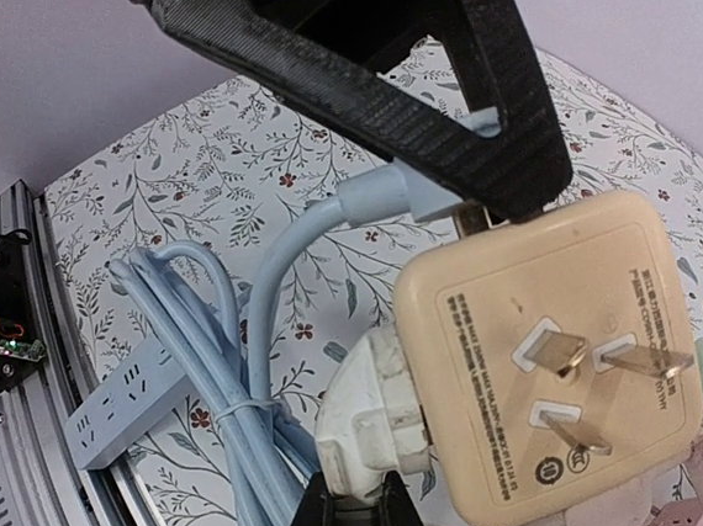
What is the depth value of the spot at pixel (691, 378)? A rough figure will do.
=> About 6 centimetres
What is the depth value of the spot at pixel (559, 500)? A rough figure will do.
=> About 6 centimetres
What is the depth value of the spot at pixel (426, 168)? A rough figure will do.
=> About 7 centimetres
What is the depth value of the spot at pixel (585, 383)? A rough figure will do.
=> About 6 centimetres
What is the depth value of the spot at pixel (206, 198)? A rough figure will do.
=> About 40 centimetres
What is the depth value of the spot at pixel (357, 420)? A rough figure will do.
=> About 8 centimetres
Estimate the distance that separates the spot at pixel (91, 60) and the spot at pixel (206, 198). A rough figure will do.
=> About 27 centimetres
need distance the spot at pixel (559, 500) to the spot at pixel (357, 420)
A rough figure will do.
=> About 4 centimetres
